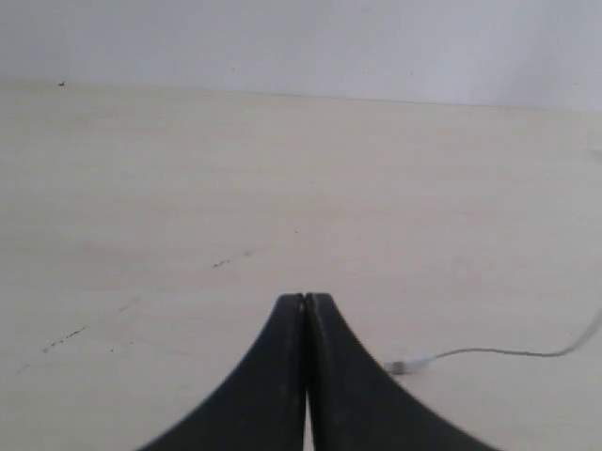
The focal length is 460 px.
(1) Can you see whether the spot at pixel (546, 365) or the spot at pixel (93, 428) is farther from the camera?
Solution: the spot at pixel (546, 365)
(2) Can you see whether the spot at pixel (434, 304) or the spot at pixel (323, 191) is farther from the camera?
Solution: the spot at pixel (323, 191)
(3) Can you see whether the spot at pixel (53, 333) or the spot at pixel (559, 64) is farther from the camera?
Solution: the spot at pixel (559, 64)
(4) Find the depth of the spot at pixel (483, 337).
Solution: 33.5 cm
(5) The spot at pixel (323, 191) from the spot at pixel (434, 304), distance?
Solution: 16.8 cm
